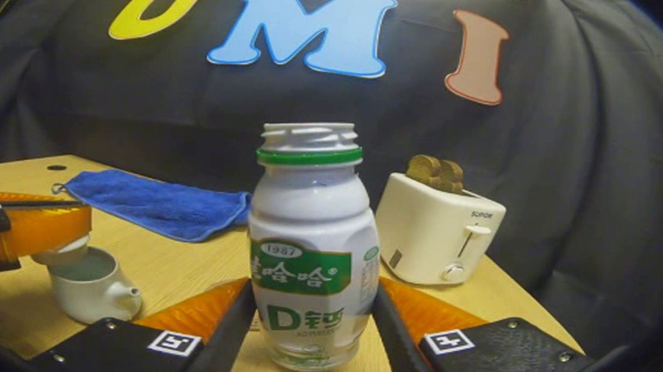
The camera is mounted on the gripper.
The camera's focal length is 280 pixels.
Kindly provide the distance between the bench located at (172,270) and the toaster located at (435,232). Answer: 11.5 inches.
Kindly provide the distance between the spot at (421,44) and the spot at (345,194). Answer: 21.4 inches.
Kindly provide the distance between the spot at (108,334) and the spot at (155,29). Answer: 31.0 inches.
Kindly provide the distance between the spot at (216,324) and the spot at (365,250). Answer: 2.7 inches.
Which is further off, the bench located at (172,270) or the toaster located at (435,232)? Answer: The toaster.
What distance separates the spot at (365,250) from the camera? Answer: 4.4 inches.
